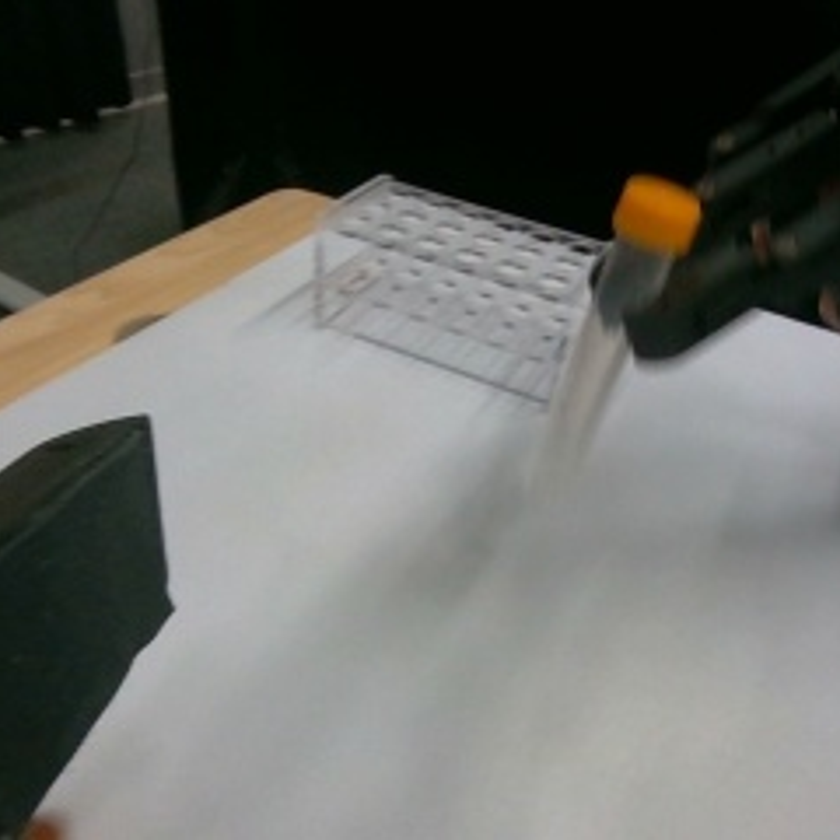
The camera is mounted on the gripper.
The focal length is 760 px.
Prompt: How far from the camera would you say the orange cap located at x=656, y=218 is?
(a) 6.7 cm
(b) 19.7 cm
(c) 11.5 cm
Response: b

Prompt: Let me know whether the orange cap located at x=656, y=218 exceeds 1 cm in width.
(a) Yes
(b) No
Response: a

